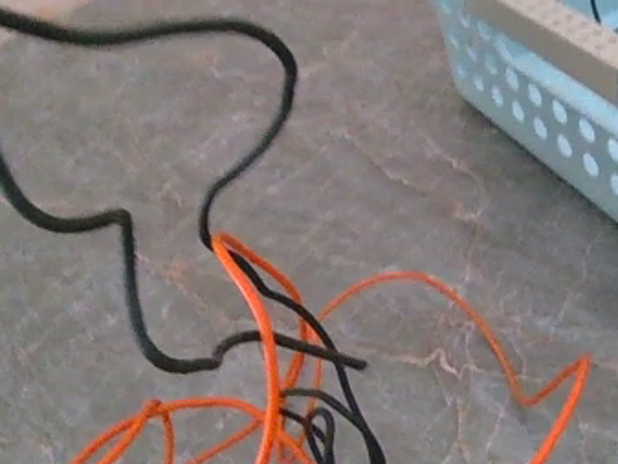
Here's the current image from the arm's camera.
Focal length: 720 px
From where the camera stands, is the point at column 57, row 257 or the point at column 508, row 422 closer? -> The point at column 508, row 422
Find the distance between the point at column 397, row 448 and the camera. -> 21.4 cm
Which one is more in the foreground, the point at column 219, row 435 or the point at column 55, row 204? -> The point at column 219, row 435
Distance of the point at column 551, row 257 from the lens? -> 24.7 cm
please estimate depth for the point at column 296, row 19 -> 44.2 cm
